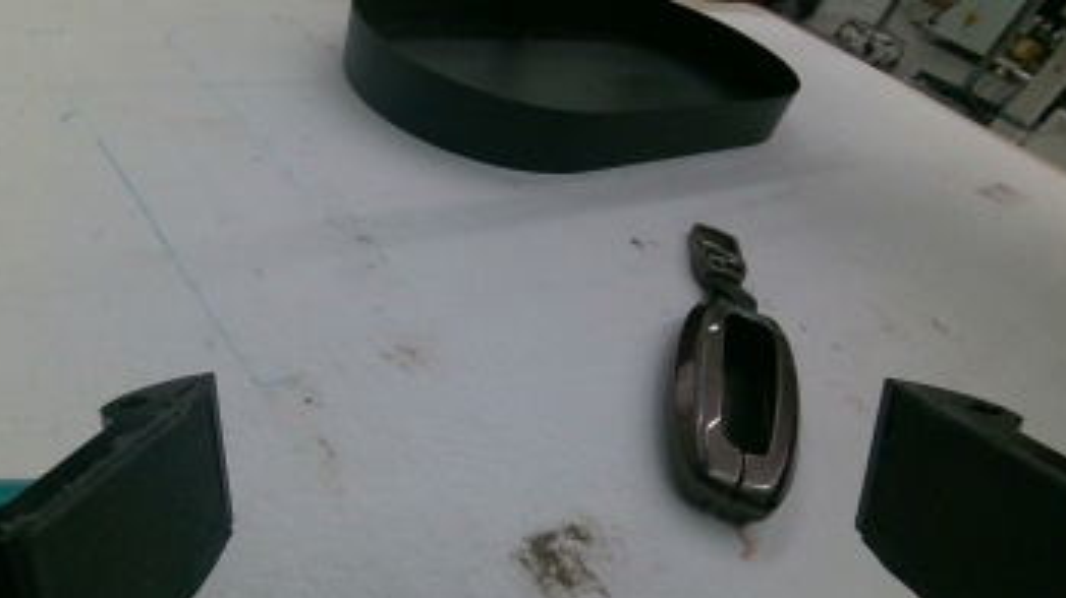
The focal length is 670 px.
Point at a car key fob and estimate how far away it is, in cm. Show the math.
Location: (734, 385)
Opposite edges: (672, 370), (794, 378)
Span in pixels = √((794 − 672)² + (378 − 370)²) = 122 px
Physical span ≈ 4.0 cm
Depth = focal length × physical span / span in pixels = 670 × 4.0 / 122 = 22.0 cm
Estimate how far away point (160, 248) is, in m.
0.203
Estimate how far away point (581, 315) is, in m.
0.234
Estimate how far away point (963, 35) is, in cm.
271.3
